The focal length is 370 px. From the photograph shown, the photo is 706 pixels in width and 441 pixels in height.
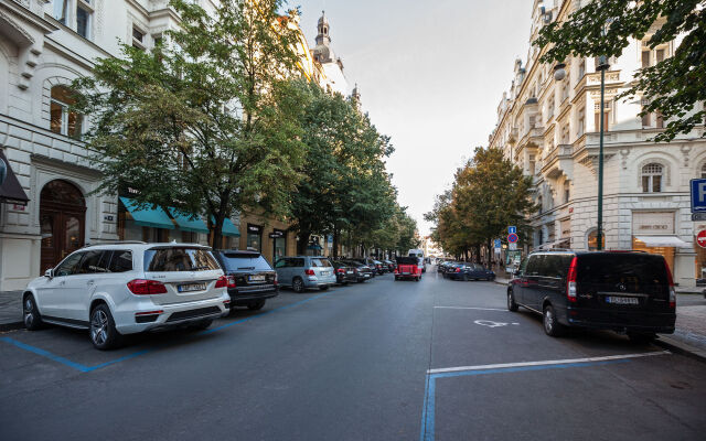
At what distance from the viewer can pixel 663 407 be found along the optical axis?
405 centimetres

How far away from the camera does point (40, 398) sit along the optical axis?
13.4ft

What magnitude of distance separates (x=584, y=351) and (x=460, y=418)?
419cm

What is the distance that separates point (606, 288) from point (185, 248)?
7.81 meters

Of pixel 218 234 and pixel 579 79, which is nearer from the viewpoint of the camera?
pixel 218 234

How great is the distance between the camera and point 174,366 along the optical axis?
5289 millimetres

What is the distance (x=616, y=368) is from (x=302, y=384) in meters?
4.61

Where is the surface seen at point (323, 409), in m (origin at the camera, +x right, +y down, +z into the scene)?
(-0.30, 1.93, 3.81)

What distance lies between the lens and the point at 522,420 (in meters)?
3.63

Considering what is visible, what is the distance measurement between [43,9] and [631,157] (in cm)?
2930

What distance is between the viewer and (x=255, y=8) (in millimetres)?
13781

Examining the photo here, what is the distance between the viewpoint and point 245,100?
12.5 m

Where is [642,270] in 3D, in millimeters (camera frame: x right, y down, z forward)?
(5317, 922, 6875)

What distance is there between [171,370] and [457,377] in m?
3.83

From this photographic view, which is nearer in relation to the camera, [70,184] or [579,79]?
[70,184]

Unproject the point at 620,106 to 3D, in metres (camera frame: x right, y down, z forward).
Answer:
(16.23, -6.93, 22.72)

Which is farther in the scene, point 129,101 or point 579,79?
point 579,79

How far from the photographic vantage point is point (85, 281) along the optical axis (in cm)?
661

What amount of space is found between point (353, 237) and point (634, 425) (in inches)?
1498

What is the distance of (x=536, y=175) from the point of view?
33844 mm

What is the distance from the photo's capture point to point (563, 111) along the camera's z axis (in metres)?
26.8

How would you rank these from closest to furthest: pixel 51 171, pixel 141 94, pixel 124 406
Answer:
pixel 124 406, pixel 141 94, pixel 51 171

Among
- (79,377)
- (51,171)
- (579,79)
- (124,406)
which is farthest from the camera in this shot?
(579,79)
